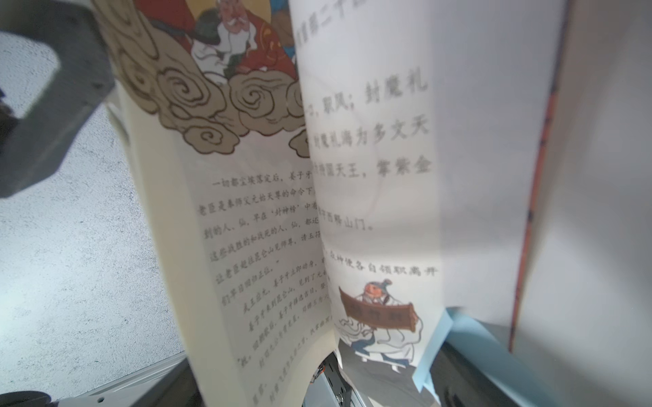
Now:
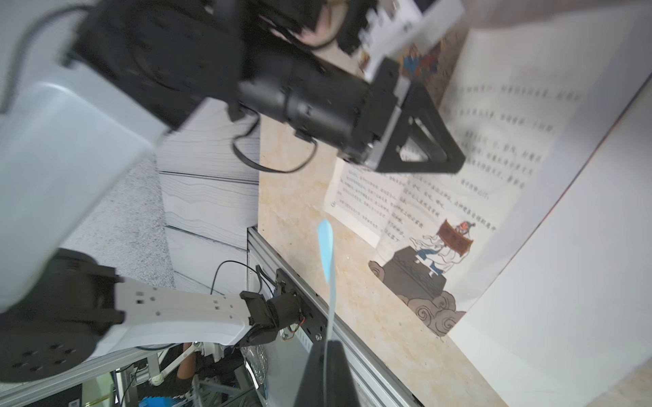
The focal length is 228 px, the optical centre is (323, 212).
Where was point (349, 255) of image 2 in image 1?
hidden
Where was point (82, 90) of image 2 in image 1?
out of view
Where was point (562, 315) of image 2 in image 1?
out of view
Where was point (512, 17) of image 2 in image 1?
out of view
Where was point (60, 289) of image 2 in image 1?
out of view
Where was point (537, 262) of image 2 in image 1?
out of view
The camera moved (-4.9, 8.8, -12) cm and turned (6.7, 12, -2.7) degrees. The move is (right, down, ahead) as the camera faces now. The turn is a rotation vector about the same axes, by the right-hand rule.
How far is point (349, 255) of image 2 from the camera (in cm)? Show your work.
In image 1: hidden, so can't triangulate
Depth by eye ≈ 35.8 cm
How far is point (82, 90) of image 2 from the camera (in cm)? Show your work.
In image 1: out of view, so can't triangulate
Depth by eye ≈ 12.3 cm
